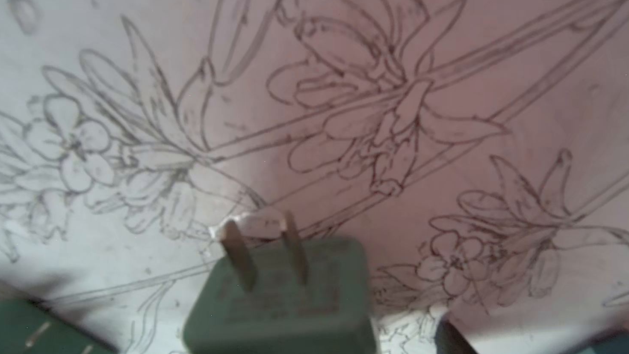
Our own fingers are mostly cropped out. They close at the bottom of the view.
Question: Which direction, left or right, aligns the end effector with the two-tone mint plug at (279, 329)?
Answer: left

